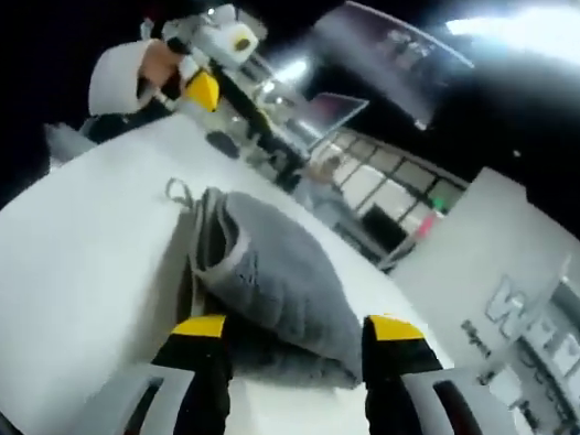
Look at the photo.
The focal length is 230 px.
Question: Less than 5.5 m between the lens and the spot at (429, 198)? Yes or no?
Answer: yes

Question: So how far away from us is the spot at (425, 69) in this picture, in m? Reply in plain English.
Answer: Looks like 0.53 m.

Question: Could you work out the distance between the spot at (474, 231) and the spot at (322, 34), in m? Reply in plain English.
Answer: I'd say 2.63 m.

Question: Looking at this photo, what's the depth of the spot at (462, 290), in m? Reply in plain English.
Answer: Its depth is about 1.98 m.

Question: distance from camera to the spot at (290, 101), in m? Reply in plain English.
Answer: Roughly 4.60 m from the viewpoint.

